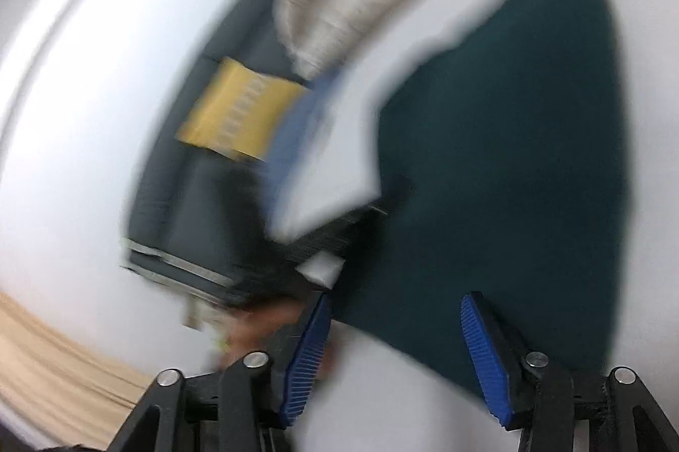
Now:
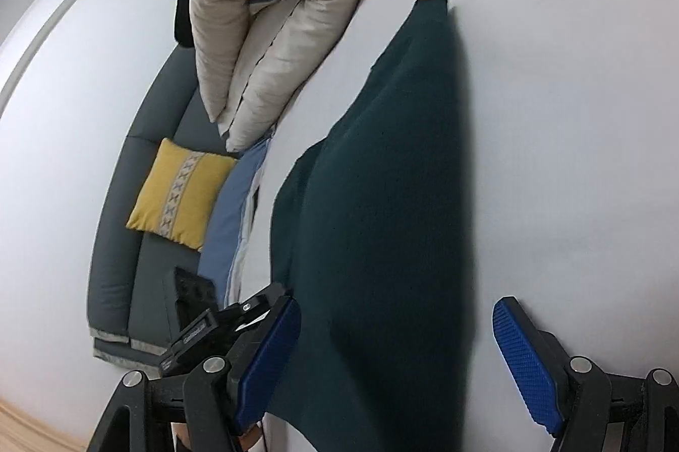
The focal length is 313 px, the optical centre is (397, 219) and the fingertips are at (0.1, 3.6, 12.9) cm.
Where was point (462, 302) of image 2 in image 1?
[622, 180]
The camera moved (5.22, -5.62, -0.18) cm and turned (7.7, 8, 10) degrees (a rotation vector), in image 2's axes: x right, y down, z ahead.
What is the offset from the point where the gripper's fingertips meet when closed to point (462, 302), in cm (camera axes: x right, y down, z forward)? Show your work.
In image 1: (622, 180)
Lens distortion: too large to triangulate
Depth by eye ≈ 13.6 cm
Right of the camera ≈ 3.0 cm
Down from the camera ≈ 3.7 cm
From the fingertips = (right, down, depth) − fingertips = (3.0, 3.7, 13.6) − (0.1, 3.6, 12.9) = (2.9, 0.1, 0.7) cm
Is that point where the fingertips would close? maybe
